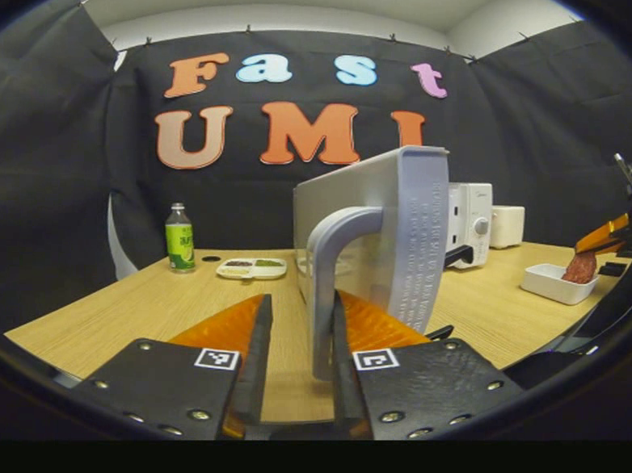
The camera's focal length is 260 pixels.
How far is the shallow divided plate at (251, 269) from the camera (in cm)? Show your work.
Physical size ≈ 17.3 cm
Opposite edges: (216, 268), (287, 268)
Apparent size = 287 - 216 = 71 px
Depth = focal length * physical size / apparent size = 260 * 17.3 / 71 = 63.4 cm
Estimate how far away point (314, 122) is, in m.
0.920
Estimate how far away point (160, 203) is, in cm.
93.6
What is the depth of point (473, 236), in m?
0.456
